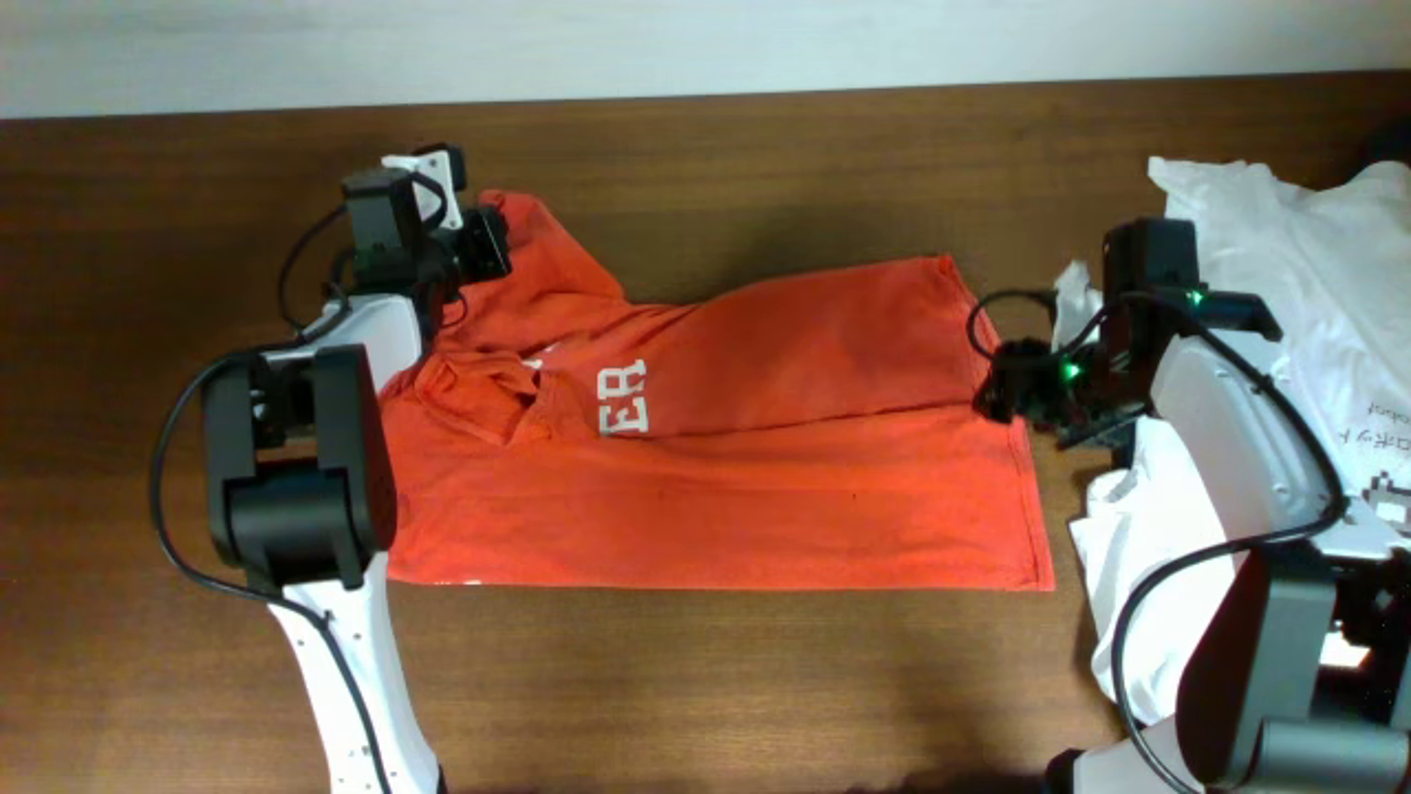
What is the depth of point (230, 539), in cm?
57.1
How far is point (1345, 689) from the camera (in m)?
0.468
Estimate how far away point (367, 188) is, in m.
0.801
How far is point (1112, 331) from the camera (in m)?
0.657
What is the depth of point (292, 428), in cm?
61.8
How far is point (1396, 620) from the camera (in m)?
0.475
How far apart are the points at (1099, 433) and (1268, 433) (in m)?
0.266
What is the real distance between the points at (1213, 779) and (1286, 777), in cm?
3.1
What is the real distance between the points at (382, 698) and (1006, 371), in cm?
51.7
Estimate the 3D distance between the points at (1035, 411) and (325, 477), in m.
0.514
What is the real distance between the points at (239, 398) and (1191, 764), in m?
0.547
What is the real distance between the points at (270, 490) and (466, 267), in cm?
38.6
